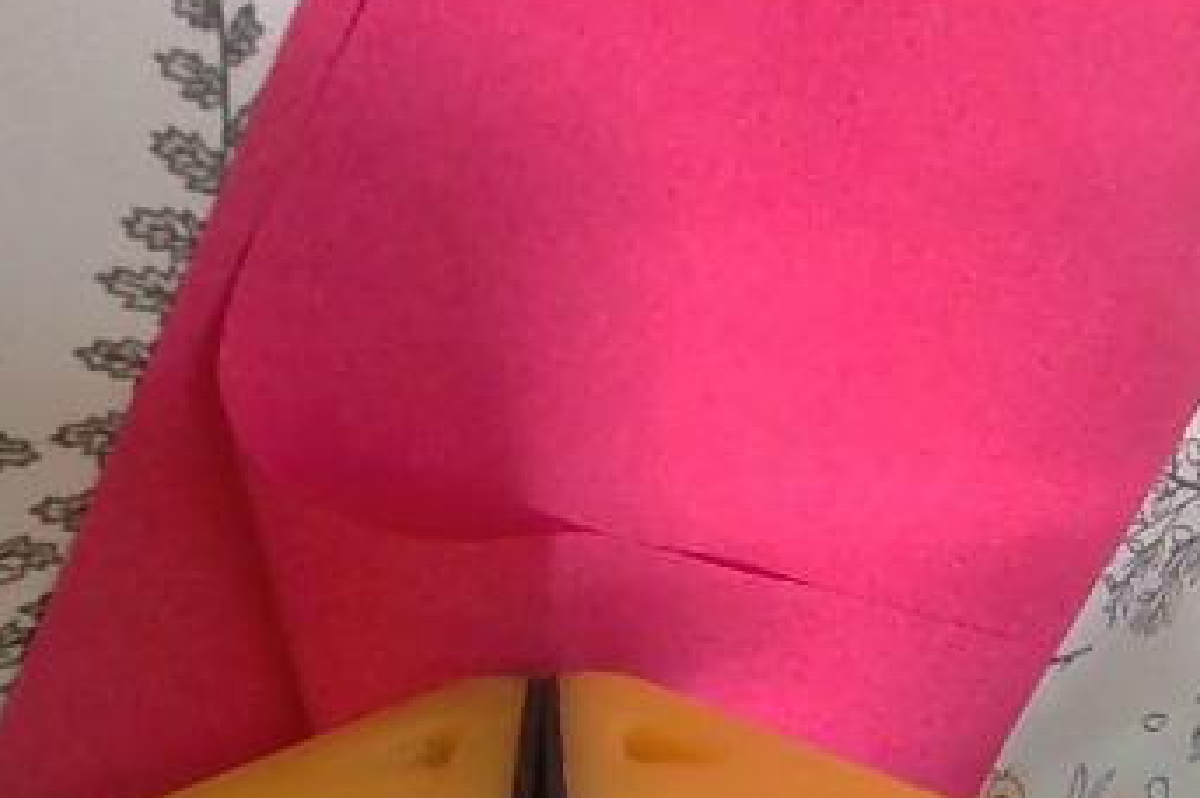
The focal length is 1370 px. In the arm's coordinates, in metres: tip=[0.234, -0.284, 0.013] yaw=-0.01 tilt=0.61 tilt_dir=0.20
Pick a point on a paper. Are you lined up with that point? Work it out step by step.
Paper: pixel (883, 89)
Going straight down, the gripper lands at: (529, 723)
Gap right in the image ≈ 0.029 m
Gap up in the image ≈ 0.041 m
Image right, in the arm's axes = (cos(yaw), sin(yaw)) = (cos(-0.01), sin(-0.01)) = (1.000, -0.010)
Image up, in the arm's axes = (-sin(yaw), cos(yaw)) = (0.010, 1.000)
Move = gap right · image right + gap up · image up = 0.029 · (1.000, -0.010) + 0.041 · (0.010, 1.000) = (0.029, 0.041) m
Target = tip + move = (0.234, -0.284) + (0.029, 0.041) = (0.263, -0.243) m
Length of the move = √(0.029² + 0.041²) = 0.050 m
Lined up (within 0.02 m)? 0.050 ≥ 0.02, so no
